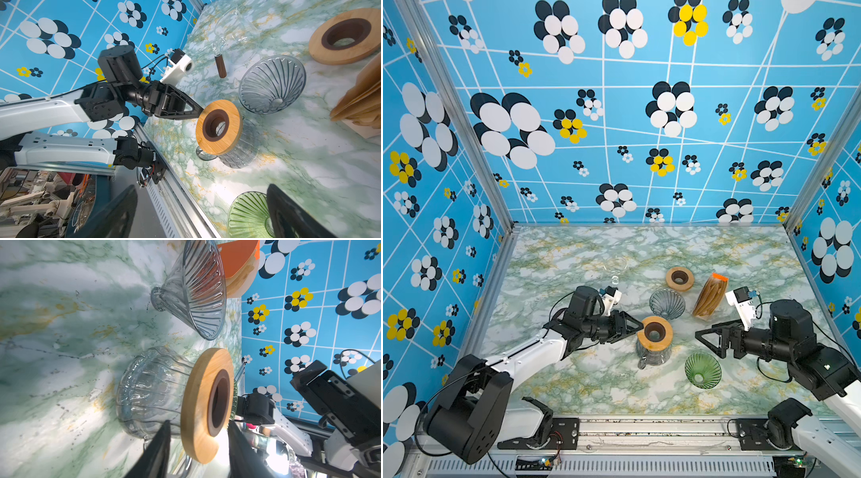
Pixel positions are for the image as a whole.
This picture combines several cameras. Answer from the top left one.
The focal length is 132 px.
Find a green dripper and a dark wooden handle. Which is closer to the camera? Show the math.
Green dripper: at (247, 214), depth: about 21.4 cm
Dark wooden handle: at (220, 66), depth: about 36.9 cm
Comparison: 21.4 < 36.9
Answer: green dripper
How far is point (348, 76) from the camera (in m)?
0.233
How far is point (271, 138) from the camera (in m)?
0.279
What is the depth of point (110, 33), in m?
0.584
